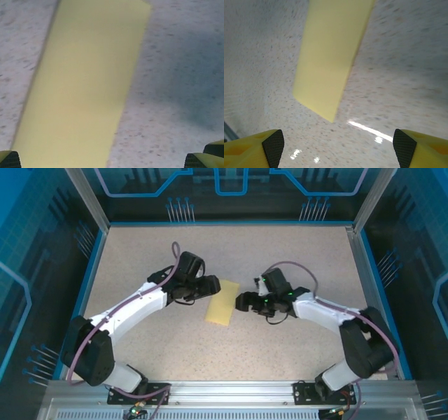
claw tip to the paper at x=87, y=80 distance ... 14.3 centimeters
